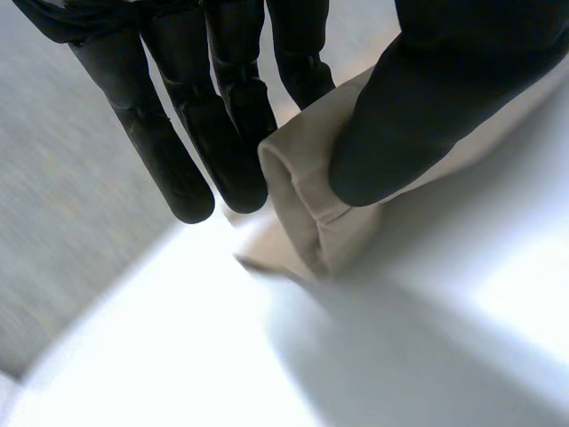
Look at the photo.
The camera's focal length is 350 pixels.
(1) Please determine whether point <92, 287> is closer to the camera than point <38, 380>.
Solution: nope
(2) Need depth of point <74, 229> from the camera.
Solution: 22.3 in
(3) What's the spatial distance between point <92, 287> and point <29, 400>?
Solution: 7.0 in
